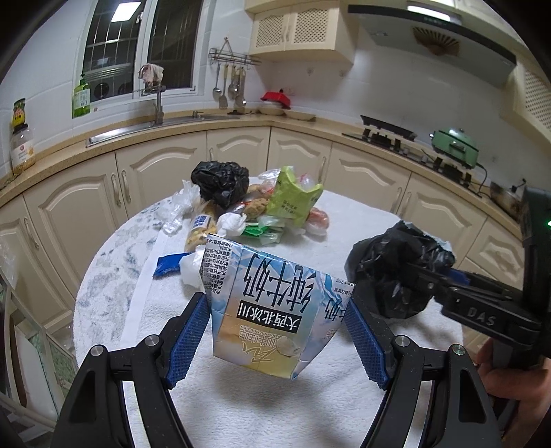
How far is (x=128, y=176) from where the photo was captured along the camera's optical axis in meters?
0.699

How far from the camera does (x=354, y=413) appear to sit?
144 millimetres

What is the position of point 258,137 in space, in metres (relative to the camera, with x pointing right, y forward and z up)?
(-0.106, 1.117, 0.571)

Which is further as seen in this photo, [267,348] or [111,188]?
[111,188]

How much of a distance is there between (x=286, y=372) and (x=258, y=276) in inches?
2.39

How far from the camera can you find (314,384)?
17.1cm

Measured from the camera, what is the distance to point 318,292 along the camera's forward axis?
109 millimetres

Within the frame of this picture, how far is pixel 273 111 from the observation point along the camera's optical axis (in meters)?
1.493

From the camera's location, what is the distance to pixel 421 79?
86.6cm

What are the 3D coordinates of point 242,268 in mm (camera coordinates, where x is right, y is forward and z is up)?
(-17, 108, -14)

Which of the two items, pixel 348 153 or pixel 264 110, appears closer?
pixel 348 153

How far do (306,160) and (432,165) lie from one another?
674 mm

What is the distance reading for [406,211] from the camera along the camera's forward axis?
2.814 feet

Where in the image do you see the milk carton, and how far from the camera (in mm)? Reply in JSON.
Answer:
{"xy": [272, 310], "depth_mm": 107}

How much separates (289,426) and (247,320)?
120 millimetres

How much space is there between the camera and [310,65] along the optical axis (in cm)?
129.4

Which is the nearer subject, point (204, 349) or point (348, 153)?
point (204, 349)
